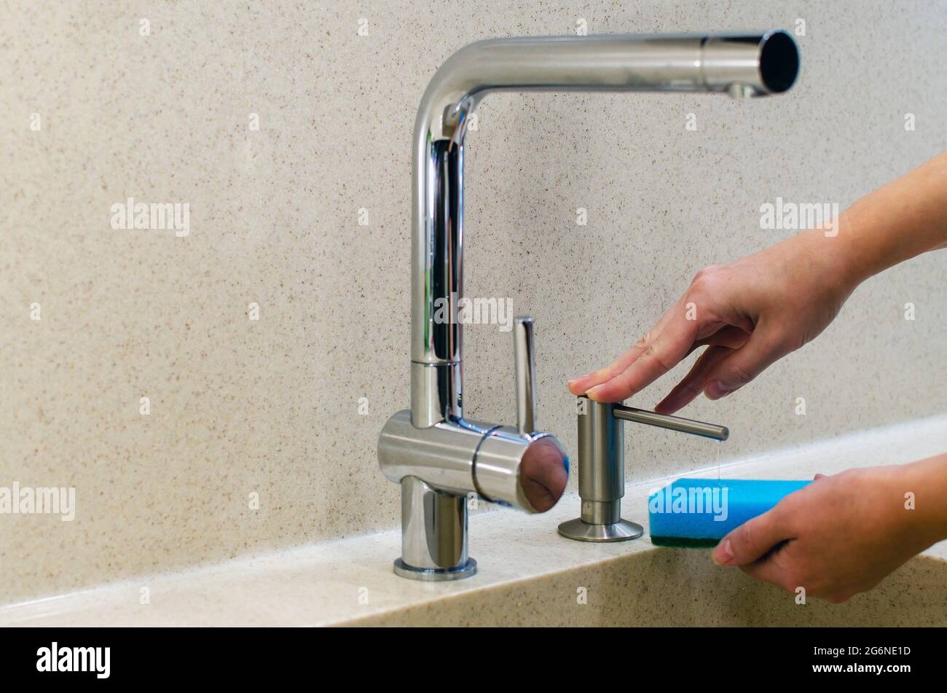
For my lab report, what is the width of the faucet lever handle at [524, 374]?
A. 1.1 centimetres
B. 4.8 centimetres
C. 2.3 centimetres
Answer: A
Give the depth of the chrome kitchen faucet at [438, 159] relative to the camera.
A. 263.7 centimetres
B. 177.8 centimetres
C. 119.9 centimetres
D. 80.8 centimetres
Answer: D
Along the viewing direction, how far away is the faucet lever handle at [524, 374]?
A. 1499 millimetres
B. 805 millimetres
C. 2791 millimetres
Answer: B
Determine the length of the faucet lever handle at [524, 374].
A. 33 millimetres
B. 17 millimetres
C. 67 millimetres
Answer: C
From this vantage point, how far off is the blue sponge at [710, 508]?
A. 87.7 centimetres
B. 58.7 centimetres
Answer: A
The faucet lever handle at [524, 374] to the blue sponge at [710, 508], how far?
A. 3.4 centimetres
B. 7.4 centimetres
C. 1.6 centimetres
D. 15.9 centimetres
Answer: D
